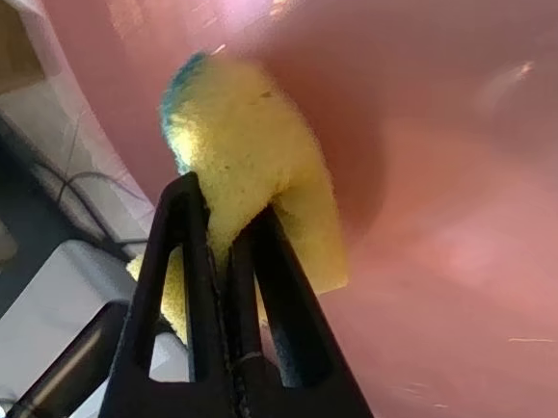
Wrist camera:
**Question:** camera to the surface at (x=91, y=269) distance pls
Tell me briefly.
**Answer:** Approximately 38.3 cm.

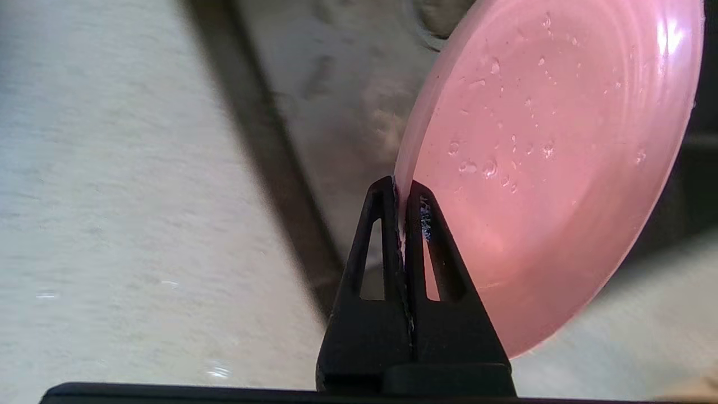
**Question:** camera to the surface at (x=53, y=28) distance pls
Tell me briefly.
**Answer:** Approximately 20.8 cm.

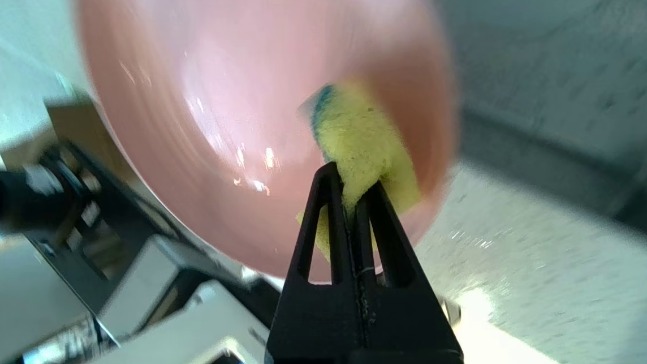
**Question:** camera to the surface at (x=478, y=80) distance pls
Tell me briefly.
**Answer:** Approximately 41.7 cm.

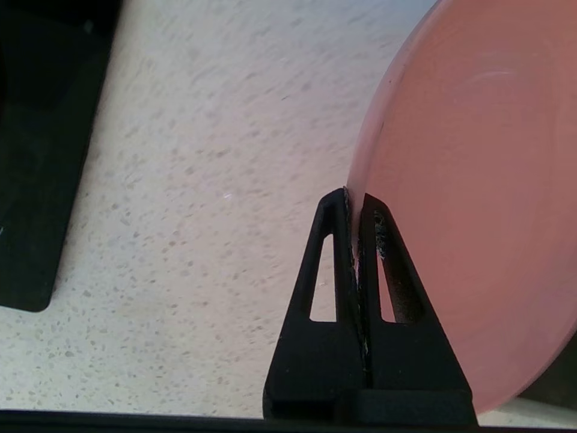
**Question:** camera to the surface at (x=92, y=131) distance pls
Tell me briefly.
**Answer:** Approximately 21.7 cm.

